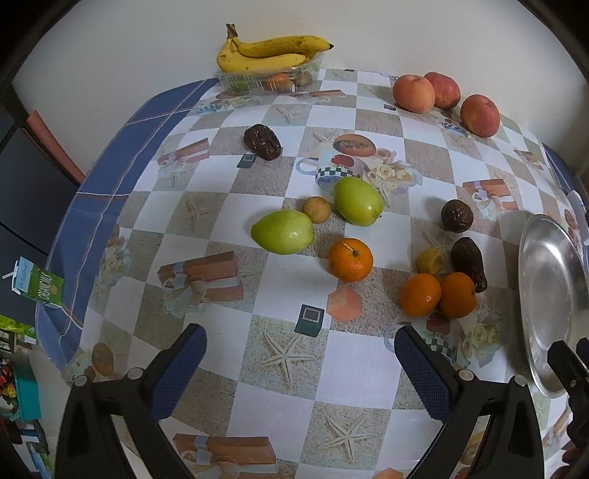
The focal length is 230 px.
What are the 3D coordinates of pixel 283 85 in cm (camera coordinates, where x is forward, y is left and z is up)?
(31.1, 2.7, 30.5)

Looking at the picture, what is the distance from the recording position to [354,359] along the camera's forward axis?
169 millimetres

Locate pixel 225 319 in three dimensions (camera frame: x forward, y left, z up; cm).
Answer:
(19.2, 6.5, -5.4)

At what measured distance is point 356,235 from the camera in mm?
211

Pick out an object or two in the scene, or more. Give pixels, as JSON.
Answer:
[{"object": "green carton", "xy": [39, 284]}, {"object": "clear plastic tray", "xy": [265, 79]}]

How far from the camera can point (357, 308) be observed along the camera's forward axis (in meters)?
0.184

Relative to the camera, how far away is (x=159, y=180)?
0.272 m

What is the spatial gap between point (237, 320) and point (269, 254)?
68 mm

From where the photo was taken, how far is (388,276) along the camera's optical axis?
7.60 inches

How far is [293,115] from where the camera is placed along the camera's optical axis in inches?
11.30

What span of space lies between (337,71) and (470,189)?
14.36 inches

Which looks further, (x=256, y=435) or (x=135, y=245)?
(x=135, y=245)

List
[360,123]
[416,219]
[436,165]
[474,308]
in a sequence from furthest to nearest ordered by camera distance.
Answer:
[360,123] → [436,165] → [416,219] → [474,308]

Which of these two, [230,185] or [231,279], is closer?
[231,279]

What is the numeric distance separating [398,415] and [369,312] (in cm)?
9.9

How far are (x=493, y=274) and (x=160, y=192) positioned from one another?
0.427 meters

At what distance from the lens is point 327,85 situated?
0.330 m

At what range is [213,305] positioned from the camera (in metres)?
0.197
